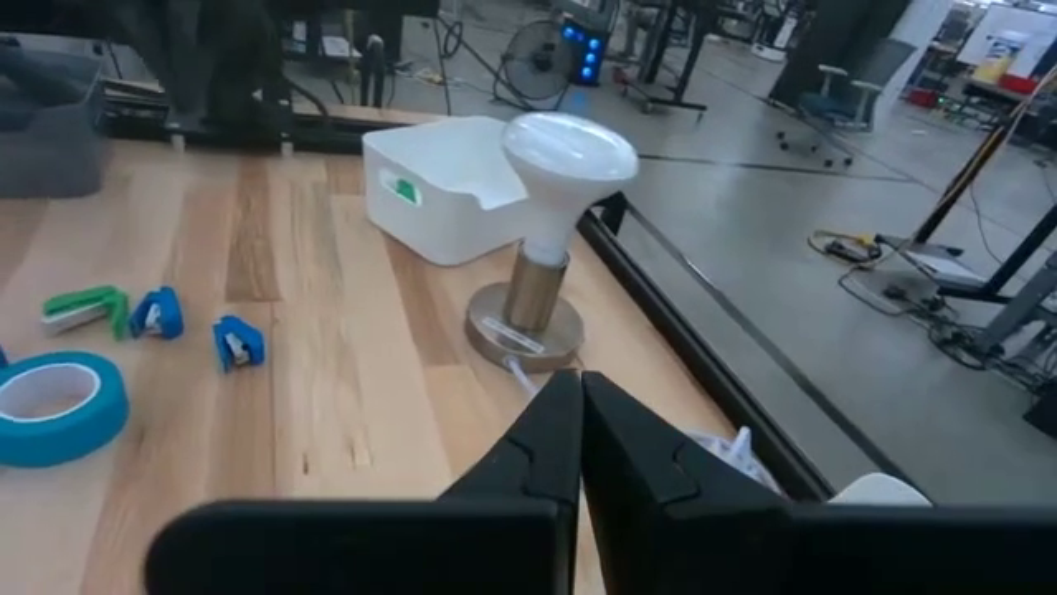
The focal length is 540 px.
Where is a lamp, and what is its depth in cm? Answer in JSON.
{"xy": [573, 159], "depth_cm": 33.4}
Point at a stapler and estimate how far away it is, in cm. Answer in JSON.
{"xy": [156, 319], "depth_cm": 35.5}
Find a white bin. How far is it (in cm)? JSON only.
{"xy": [456, 159], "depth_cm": 60.6}
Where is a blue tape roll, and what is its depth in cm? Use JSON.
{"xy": [63, 399], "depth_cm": 29.4}
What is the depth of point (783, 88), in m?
4.805
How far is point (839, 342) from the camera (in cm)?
228.6
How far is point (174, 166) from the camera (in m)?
0.540
